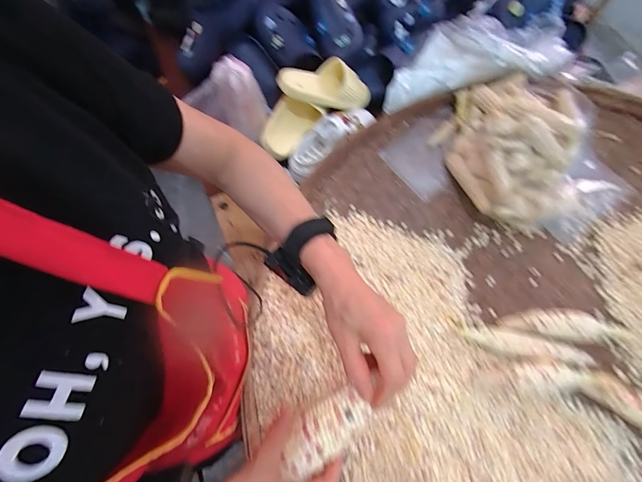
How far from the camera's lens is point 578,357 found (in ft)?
1.797

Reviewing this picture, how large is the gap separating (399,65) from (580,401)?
0.783m

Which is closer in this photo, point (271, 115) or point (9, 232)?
point (9, 232)

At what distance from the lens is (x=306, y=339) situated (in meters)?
0.581

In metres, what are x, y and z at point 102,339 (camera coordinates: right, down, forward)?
(-0.124, 0.056, 0.170)

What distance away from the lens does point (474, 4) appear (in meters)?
0.795

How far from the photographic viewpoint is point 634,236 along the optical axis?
66.1 centimetres

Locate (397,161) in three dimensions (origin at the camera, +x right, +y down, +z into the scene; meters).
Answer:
(0.185, -0.193, 0.729)

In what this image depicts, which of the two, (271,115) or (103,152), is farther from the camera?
(271,115)

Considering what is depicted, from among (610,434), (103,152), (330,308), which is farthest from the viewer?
(610,434)

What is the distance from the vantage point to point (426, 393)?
0.536 metres

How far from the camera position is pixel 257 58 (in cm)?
71.6

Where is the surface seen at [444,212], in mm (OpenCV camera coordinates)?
(286, -65, 696)

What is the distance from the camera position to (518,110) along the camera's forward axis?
1.965ft

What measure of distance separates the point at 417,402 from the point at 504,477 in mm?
173

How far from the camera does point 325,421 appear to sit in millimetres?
265

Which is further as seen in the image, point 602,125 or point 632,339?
point 602,125

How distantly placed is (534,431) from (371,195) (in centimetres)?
54.1

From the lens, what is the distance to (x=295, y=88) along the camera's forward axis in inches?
25.87

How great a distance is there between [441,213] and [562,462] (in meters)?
0.497

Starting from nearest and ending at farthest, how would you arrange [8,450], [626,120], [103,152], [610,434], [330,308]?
[8,450], [103,152], [330,308], [610,434], [626,120]

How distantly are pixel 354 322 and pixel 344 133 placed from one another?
52.9 cm
